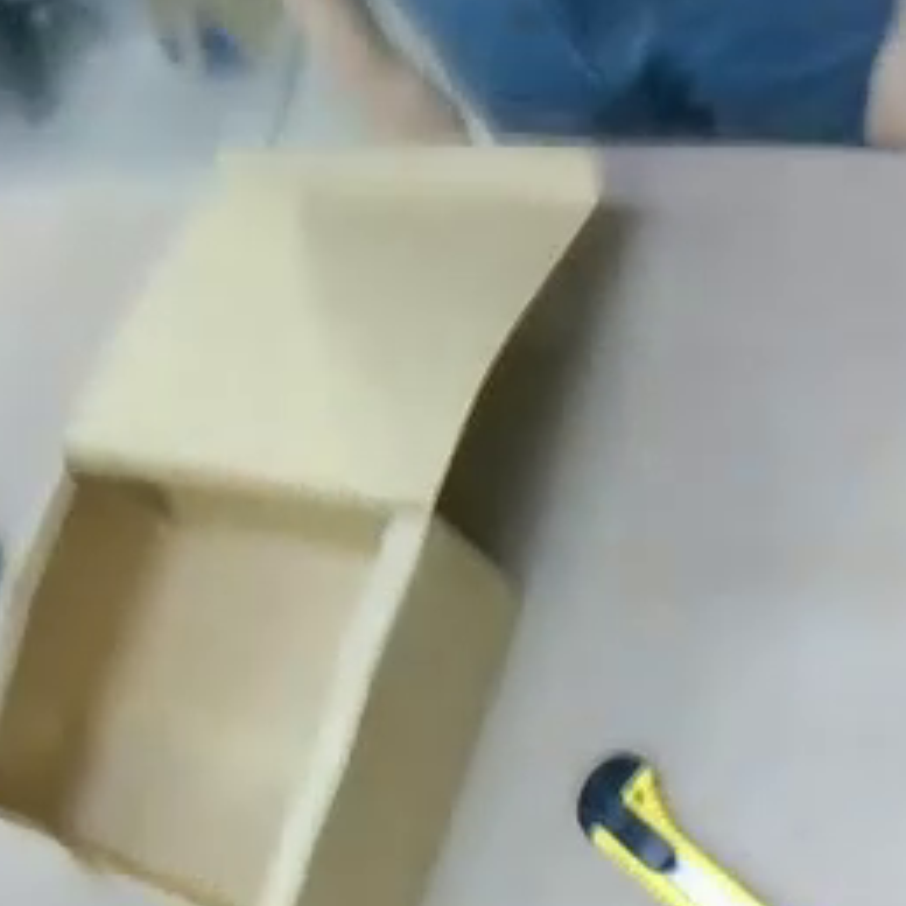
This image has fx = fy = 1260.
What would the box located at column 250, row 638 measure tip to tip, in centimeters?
Estimated 39.0 cm.
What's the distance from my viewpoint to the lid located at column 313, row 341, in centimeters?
57.6 cm, roughly.
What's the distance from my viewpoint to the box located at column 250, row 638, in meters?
About 0.648 m from the camera.
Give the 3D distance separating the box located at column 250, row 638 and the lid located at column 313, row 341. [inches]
Just about 6.3 in.
